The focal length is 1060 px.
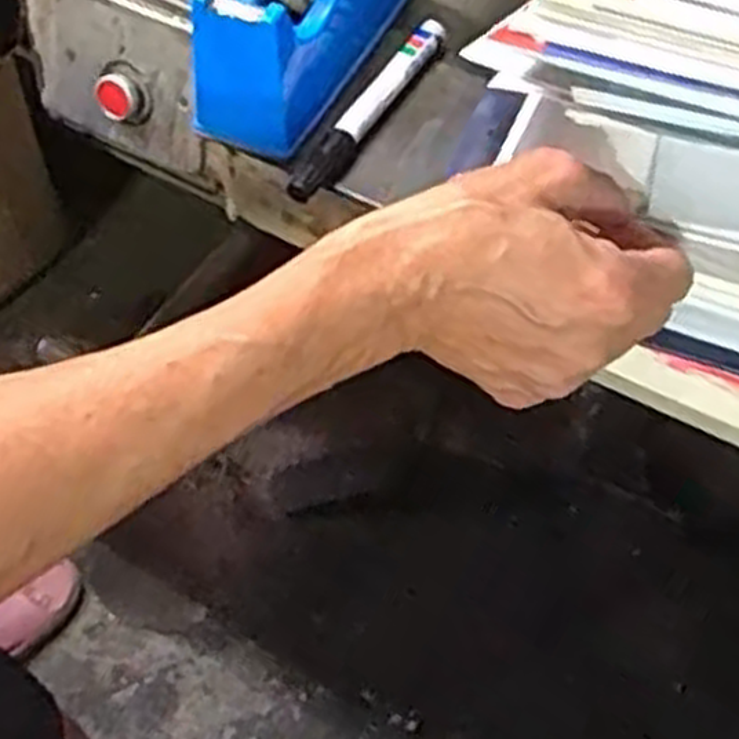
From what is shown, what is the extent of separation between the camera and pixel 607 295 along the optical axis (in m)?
0.382

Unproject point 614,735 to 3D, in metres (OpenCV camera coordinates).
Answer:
(0.293, 0.438, 1.287)

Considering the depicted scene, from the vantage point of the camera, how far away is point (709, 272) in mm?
443

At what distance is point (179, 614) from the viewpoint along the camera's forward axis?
1.358 m

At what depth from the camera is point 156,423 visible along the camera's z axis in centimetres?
37.2

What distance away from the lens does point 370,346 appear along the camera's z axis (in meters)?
0.401

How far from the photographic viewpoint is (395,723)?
4.202 feet

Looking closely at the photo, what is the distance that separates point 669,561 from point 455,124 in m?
0.929

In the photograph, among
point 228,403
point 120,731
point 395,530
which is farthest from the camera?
point 395,530

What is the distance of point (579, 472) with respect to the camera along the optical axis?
55.64 inches

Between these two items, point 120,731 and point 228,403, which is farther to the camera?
point 120,731

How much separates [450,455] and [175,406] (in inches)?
43.20

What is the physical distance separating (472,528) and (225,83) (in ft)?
3.198

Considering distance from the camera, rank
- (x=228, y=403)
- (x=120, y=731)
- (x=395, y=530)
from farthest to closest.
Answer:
(x=395, y=530)
(x=120, y=731)
(x=228, y=403)

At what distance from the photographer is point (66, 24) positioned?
67.6 centimetres

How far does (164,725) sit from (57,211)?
830 millimetres

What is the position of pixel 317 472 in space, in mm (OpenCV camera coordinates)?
(-70, 140, 1454)

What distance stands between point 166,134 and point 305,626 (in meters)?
0.826

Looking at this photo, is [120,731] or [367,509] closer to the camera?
[120,731]

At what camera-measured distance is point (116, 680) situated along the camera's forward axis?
131.1 centimetres

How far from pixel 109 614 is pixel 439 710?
1.411ft

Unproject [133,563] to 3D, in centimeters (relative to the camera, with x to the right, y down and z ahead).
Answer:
(-30.8, 25.2, 139.4)

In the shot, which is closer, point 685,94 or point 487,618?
point 685,94
